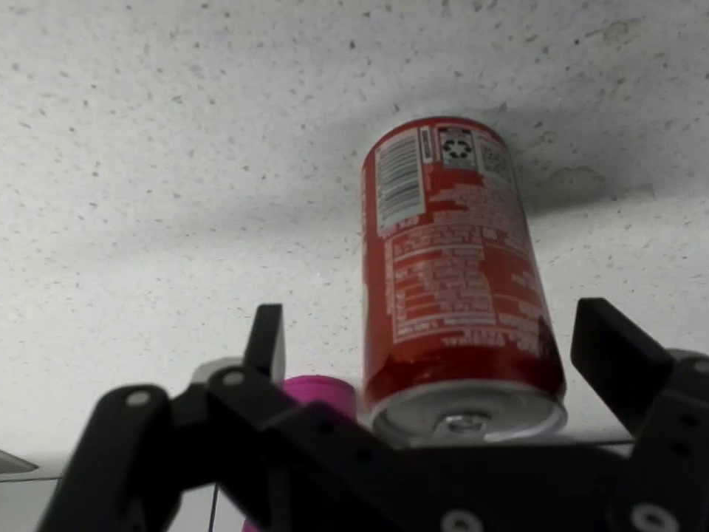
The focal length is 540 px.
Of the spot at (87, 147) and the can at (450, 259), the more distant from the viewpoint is the spot at (87, 147).
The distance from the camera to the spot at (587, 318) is 15 centimeters.
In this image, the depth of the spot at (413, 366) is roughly 14 centimeters.
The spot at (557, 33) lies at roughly 17 centimeters from the camera.
